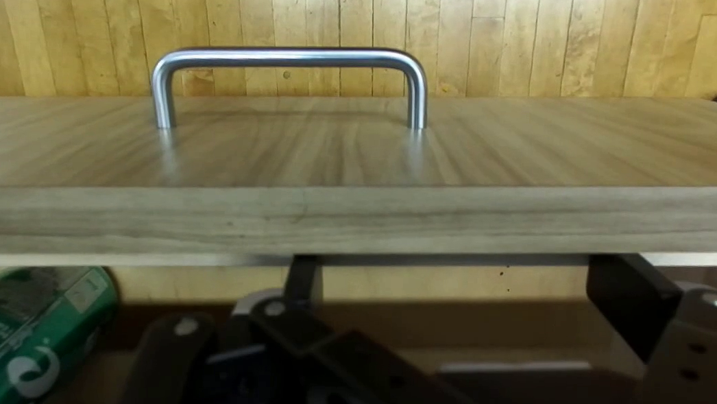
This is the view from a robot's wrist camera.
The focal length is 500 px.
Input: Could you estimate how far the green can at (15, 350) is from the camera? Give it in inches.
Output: Seen from the camera, the green can at (15, 350) lies at a depth of 7.7 inches.
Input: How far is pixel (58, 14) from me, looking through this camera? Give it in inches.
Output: Measured from the camera, pixel (58, 14) is 34.5 inches away.
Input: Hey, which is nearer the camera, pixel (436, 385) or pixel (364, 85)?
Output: Between pixel (436, 385) and pixel (364, 85), the one closer to the camera is pixel (436, 385).
